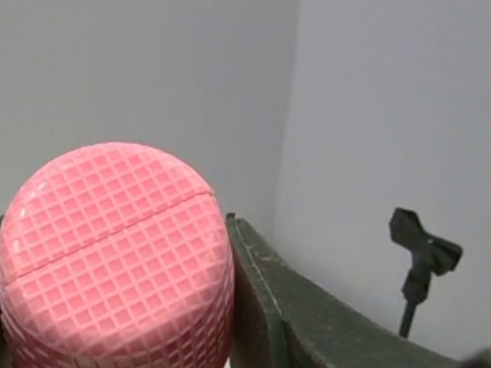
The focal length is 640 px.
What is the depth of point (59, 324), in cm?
10.2
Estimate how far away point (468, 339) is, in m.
0.85
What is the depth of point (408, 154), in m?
0.86
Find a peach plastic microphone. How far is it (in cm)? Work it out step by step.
Pixel: (113, 255)
Opposite edges: (0, 309), (231, 309)
Span in pixels = 231 - 0 = 231 px
Real span ≈ 3.9 cm
Distance from the camera = focal length * real span / span in pixels = 640 * 3.9 / 231 = 10.8 cm
